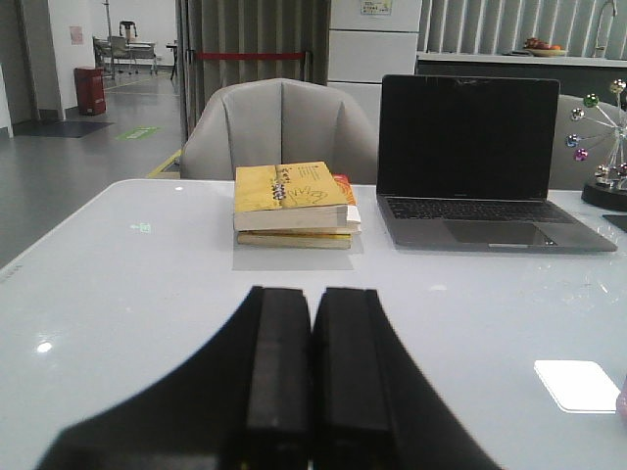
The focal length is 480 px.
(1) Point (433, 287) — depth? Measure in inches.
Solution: The depth is 21.7 inches.
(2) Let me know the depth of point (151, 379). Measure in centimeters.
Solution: About 39.1 centimeters from the camera.
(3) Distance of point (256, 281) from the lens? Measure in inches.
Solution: It's 21.7 inches away.
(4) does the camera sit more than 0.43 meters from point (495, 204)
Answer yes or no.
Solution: Yes.
